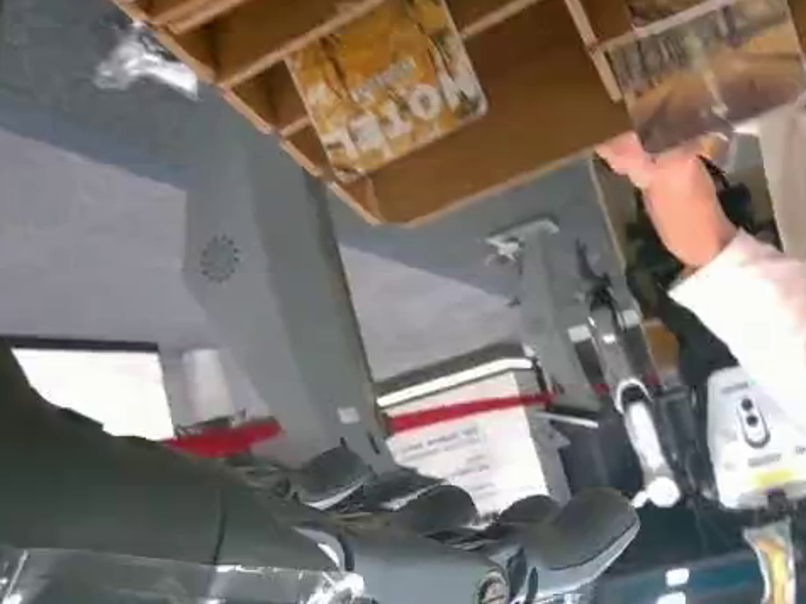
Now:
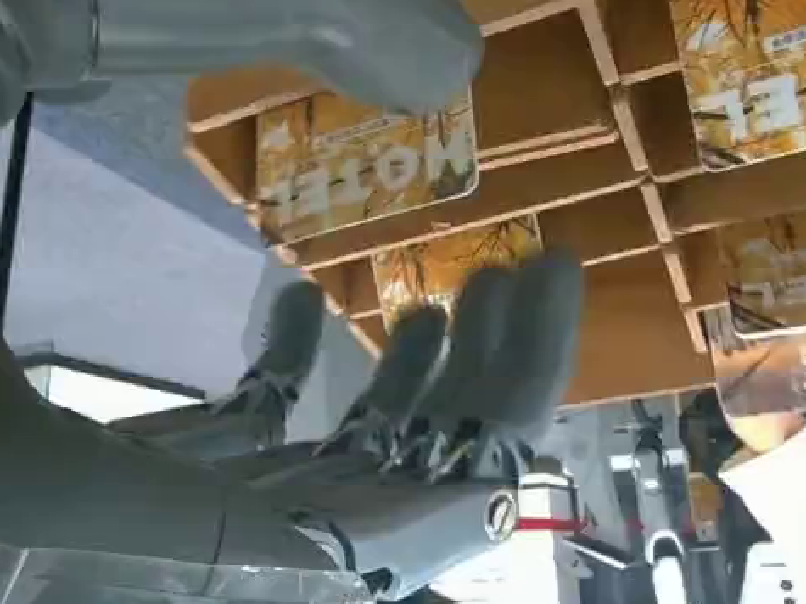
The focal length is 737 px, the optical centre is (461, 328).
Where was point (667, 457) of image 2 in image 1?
[622, 318]
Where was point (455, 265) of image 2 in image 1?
[370, 53]
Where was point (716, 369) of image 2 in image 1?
[631, 113]
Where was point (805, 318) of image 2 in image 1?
[696, 1]
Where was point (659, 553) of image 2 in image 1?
[627, 400]
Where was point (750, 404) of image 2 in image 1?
[666, 139]
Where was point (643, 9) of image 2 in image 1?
out of view
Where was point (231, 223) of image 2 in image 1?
[139, 161]
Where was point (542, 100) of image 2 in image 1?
out of view
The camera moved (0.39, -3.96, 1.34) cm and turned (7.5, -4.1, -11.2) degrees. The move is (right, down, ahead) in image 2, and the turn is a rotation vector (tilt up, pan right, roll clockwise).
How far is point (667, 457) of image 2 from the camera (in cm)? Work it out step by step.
Same point in image 1: (622, 318)
Lens distortion: small
With the camera's turn undone = (622, 318) rotated by (-7.5, 4.1, 11.2) degrees = (669, 453)
Shift in y = 453 - 457 = -4 px, too small to triangulate
Depth by eye ≈ 224.9 cm
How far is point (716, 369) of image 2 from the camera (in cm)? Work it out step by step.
Same point in image 1: (631, 113)
Lens distortion: small
With the camera's turn undone = (631, 113) rotated by (-7.5, 4.1, 11.2) degrees = (711, 252)
Shift in y = 252 - 369 = -117 px
Pixels from centre = 252 - 328 = -76 px
Depth = (focal length * move down - pixels from centre * move ahead) / shift = (737 * (-3.96) - (-76) * 1.34) / (-117) = (-2918.52 - (-101.84)) / (-117) = -2816.68 / (-117) = 24.1 cm
